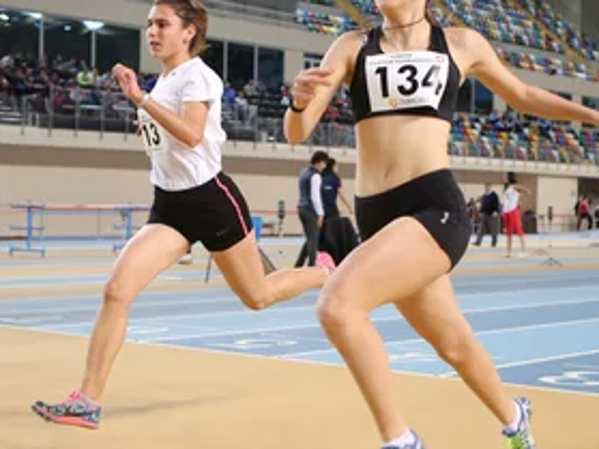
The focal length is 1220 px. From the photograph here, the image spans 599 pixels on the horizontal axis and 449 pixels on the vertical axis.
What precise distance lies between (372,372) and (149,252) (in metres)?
1.78

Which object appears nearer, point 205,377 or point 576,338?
point 205,377

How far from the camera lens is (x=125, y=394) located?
24.5ft

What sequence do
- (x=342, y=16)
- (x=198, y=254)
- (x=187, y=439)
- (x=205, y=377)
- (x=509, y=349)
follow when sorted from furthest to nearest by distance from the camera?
(x=342, y=16) > (x=198, y=254) > (x=509, y=349) > (x=205, y=377) > (x=187, y=439)

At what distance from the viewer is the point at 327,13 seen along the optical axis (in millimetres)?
48807

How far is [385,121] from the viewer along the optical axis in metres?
4.98

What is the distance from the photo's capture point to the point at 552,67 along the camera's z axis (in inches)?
2338

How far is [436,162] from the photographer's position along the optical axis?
4984 mm

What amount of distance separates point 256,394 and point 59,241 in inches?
1025

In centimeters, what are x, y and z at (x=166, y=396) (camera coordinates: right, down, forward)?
(-82, 106, 744)

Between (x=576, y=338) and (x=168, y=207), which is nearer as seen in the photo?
(x=168, y=207)

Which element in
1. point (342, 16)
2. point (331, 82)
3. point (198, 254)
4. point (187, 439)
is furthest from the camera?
point (342, 16)

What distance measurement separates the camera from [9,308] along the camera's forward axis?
535 inches

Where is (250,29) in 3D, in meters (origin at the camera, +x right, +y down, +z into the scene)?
(-1.79, -7.06, 44.07)

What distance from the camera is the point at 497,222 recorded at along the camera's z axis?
3429 cm

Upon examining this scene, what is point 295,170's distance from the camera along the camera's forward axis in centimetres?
4247

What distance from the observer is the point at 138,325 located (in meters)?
11.9

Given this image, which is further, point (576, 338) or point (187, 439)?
point (576, 338)

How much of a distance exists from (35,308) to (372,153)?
934 cm

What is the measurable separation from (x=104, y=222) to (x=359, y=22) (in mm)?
17953

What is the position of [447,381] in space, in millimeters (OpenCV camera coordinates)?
(989, 1053, 8260)

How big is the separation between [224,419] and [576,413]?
6.74ft

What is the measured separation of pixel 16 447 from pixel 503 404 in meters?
2.32
